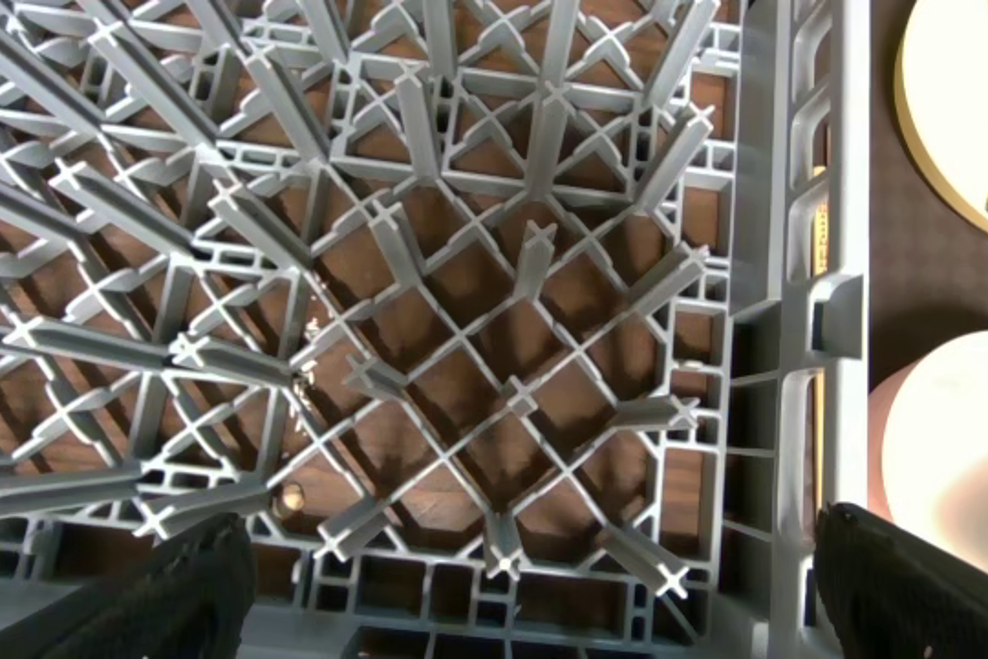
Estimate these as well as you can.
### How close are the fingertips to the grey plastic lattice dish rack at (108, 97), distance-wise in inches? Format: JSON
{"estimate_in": 12.1}

